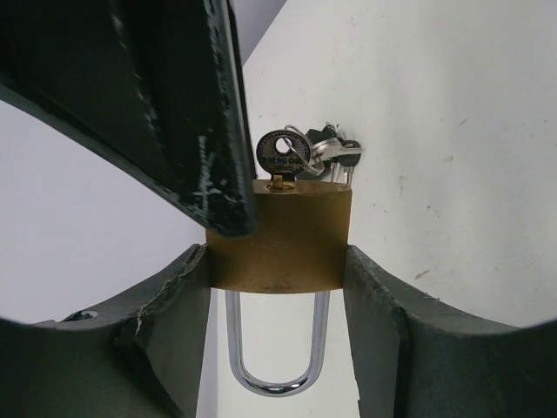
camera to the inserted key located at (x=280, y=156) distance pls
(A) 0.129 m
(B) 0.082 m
A
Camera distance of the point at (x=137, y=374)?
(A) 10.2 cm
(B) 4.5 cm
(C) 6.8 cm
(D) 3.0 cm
C
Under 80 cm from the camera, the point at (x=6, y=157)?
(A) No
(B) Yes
B
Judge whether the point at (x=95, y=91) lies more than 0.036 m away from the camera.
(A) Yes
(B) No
A
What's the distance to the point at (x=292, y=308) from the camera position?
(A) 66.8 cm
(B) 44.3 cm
B
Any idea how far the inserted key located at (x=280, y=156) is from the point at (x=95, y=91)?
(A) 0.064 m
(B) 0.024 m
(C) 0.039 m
A
